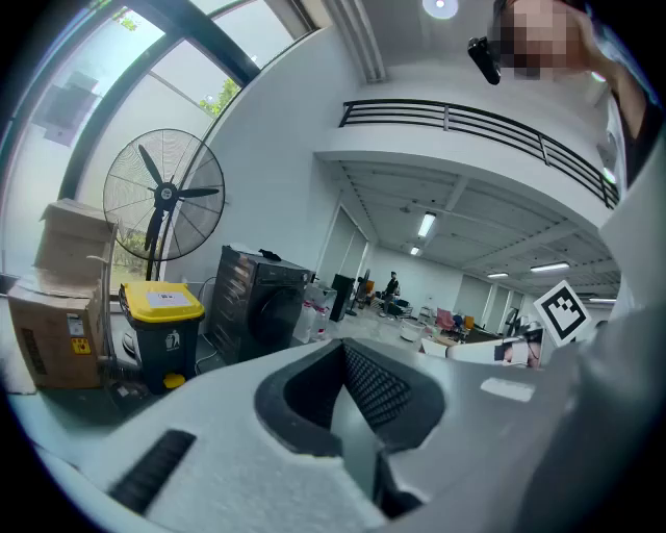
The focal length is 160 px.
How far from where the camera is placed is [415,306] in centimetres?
596.2

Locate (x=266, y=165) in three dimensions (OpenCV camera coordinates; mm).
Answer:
(-745, -1056, 1433)

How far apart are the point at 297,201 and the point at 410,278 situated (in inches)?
222.31

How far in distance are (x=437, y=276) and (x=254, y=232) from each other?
21.554 feet

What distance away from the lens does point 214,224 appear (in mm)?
912

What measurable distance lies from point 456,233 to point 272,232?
3930mm

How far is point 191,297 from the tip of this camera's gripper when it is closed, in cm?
102.6

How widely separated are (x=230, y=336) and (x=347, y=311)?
378.1 centimetres

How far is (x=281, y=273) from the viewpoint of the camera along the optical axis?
1048mm

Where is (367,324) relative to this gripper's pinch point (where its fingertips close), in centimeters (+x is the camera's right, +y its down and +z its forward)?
(82.0, 156.3, 389.5)

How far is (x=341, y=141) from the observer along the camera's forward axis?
1.810 metres

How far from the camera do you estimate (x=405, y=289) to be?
6182 millimetres

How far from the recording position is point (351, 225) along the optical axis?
171.49 inches

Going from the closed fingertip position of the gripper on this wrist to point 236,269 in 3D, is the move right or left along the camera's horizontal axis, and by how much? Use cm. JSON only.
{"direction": "left", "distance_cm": 68.8}

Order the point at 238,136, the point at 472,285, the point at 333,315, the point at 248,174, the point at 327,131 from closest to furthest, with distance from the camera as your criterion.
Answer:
the point at 238,136 < the point at 248,174 < the point at 327,131 < the point at 333,315 < the point at 472,285

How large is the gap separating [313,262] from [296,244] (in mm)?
699

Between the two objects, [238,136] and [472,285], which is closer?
[238,136]

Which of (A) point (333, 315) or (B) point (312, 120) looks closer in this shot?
(B) point (312, 120)

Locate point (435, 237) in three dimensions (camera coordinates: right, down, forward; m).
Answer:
(2.779, -0.736, 3.985)

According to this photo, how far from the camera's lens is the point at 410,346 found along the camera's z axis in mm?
3194

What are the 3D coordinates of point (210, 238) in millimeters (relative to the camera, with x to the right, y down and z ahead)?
(-1138, -226, 1189)

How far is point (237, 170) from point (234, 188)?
0.589 ft

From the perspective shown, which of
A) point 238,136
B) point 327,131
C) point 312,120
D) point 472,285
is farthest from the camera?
point 472,285

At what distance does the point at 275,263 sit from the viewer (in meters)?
1.062

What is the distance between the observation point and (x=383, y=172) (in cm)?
231.7

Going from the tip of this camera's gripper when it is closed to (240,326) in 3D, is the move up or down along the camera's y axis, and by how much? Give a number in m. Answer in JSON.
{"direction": "down", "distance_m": 0.351}
